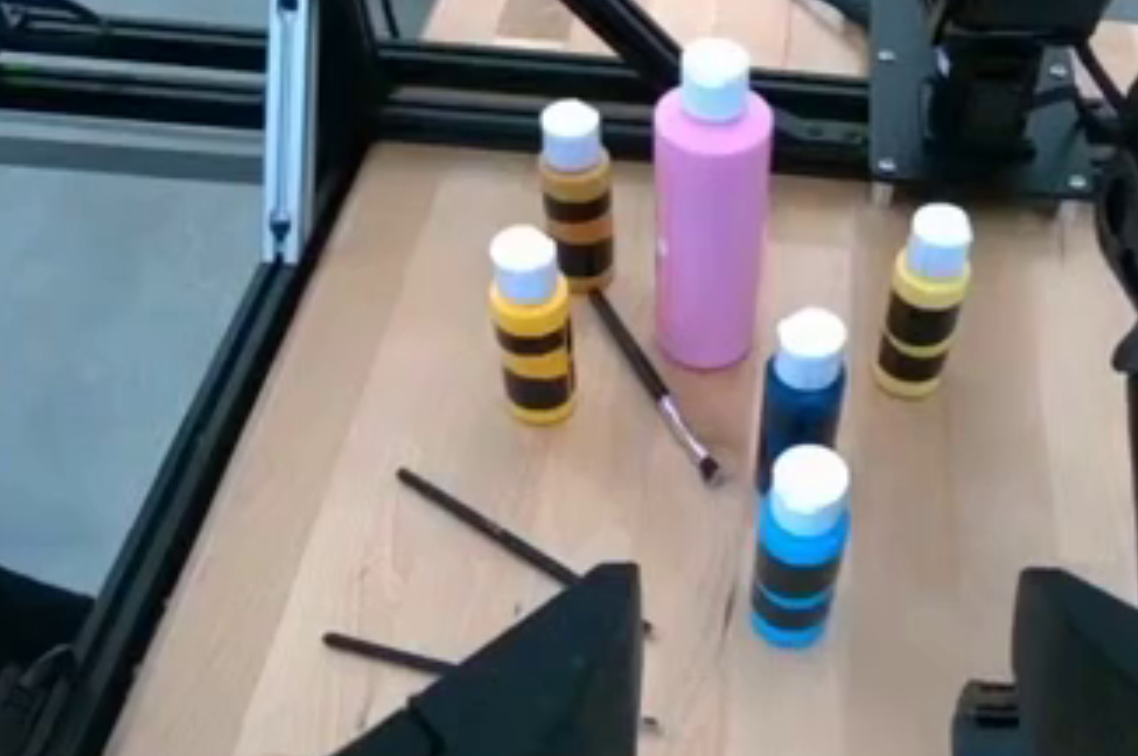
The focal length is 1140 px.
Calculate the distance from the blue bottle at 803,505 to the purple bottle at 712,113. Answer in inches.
The distance is about 6.6 in.
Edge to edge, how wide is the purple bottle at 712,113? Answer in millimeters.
Maybe 47 mm.
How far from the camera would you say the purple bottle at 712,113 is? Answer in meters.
That's 0.459 m.
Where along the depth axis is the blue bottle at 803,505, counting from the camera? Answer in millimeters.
The camera is 403 mm from the blue bottle at 803,505.
